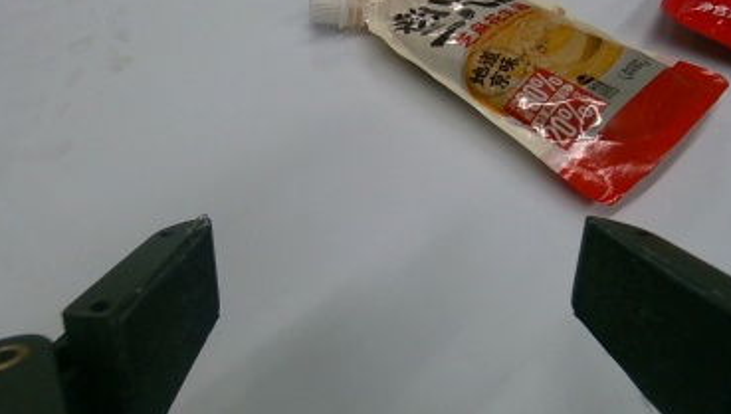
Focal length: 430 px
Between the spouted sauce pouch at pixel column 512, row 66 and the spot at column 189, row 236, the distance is 14.6 cm.
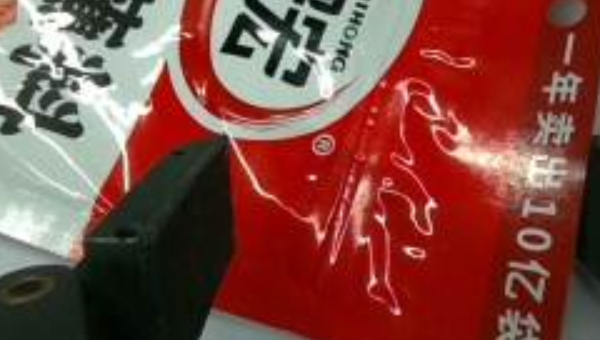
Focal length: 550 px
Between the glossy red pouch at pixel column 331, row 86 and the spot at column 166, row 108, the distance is 4.0 cm.
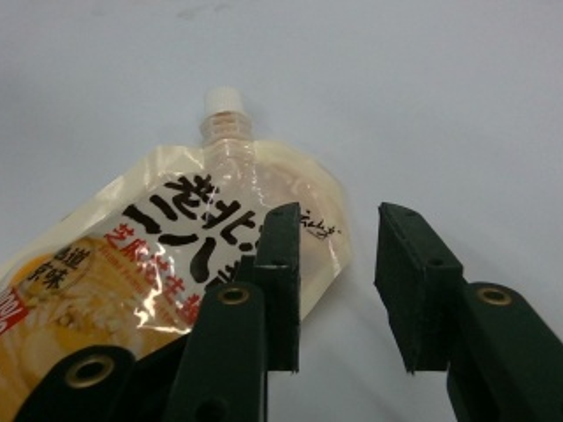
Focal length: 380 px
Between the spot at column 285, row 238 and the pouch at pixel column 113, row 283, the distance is 7.0 cm.
